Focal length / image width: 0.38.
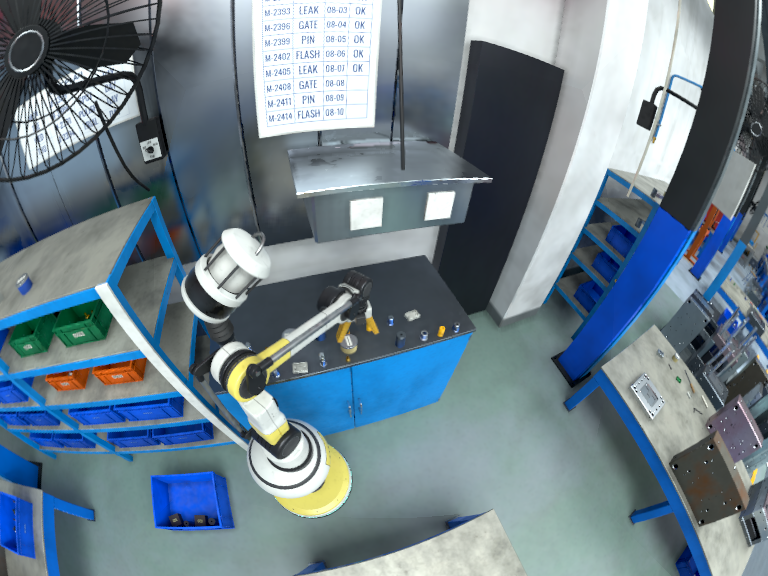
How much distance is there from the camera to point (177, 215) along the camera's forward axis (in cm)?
116.2

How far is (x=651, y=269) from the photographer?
1.280 m

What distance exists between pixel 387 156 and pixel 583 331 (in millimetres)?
1945

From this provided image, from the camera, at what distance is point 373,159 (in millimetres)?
1098

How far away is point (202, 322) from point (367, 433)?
123.2 centimetres

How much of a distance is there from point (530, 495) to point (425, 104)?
2.403m

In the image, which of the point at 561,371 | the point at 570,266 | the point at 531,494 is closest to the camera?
the point at 531,494

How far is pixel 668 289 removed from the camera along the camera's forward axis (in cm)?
313.5

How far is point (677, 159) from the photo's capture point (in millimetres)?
2352

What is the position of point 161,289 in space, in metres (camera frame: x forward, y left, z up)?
(0.947, 0.897, -0.006)

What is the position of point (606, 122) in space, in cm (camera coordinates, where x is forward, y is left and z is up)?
(124.5, -138.3, 102.9)

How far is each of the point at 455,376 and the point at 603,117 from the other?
208.5 centimetres

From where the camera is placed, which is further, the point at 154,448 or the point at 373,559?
the point at 154,448

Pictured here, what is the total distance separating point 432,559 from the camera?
0.830 m

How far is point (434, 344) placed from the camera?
129.2 centimetres

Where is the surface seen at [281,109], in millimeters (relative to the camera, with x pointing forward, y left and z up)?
(971, 409, 712)

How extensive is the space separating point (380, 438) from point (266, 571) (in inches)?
46.02

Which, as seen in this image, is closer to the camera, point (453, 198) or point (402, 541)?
point (453, 198)

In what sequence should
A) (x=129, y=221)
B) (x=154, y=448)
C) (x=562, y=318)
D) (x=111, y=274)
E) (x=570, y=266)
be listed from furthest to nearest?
1. (x=570, y=266)
2. (x=562, y=318)
3. (x=154, y=448)
4. (x=129, y=221)
5. (x=111, y=274)

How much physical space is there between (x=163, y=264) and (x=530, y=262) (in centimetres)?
224.7

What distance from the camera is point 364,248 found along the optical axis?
1778mm

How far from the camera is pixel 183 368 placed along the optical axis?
3.375 ft
